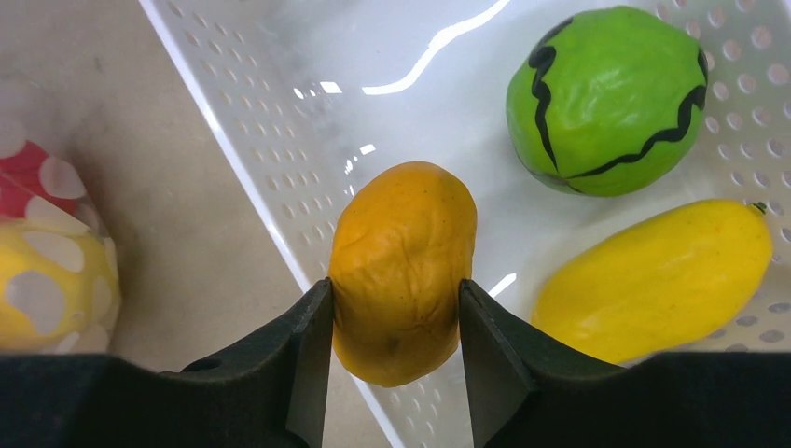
Operator: What's the overall length of the yellow fruit @ (405,233)? Round it.
Robot: The estimated length of the yellow fruit @ (405,233) is 8cm.
Operator: Tell me the distance from the viewpoint to the yellow fruit @ (405,233). Round it.
Robot: The z-distance from the camera to the yellow fruit @ (405,233) is 13cm.
Operator: Quick check: the yellow fruit @ (405,233) wider than 3cm?
Robot: Yes
